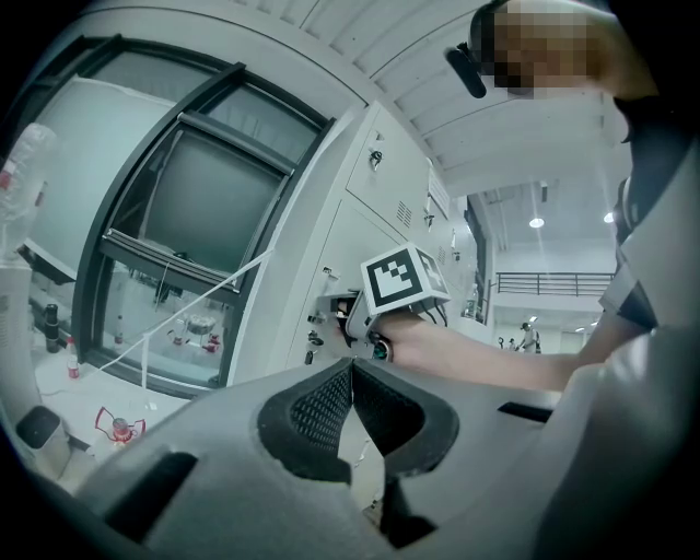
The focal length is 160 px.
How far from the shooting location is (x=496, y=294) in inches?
170.39

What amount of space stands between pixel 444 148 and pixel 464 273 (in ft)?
4.664

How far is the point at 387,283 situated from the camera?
6.65 inches

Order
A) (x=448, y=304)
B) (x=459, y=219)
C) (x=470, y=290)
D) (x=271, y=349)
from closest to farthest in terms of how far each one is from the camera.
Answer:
(x=271, y=349) → (x=448, y=304) → (x=459, y=219) → (x=470, y=290)

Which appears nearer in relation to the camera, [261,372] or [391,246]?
[261,372]

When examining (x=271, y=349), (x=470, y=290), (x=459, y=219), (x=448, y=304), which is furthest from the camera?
(x=470, y=290)

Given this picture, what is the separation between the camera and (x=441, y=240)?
2.088 ft

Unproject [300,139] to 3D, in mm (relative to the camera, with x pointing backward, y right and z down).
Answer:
(-1104, -412, -1137)

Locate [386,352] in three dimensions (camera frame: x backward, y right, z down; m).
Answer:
(-0.179, 0.042, 0.088)

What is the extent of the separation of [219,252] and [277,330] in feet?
2.757

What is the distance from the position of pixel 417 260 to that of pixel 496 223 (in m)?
6.128

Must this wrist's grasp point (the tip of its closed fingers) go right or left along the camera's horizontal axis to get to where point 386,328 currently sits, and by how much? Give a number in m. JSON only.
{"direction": "right", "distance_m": 0.033}

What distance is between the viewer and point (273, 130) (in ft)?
3.180

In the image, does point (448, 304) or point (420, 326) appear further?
point (448, 304)

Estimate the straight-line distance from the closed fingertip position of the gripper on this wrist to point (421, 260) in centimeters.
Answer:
10.8

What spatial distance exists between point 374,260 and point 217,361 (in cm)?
147.4

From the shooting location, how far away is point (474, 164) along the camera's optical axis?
1276 millimetres

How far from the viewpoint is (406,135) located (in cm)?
50.7

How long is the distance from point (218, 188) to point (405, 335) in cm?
118.0

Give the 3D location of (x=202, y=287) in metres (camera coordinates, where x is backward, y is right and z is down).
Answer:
(-0.682, -0.754, 0.054)

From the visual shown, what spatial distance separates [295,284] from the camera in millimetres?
278

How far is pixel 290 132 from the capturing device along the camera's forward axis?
1050mm

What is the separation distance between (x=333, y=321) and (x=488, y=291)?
578.7 centimetres

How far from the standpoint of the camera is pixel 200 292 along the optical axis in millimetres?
675

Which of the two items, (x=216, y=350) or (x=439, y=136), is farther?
(x=439, y=136)

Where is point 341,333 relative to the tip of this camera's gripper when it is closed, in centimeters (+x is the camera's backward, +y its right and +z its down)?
(-16.3, -2.2, 4.3)

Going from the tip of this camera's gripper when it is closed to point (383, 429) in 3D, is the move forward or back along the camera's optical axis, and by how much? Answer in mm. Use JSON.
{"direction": "back", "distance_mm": 43}
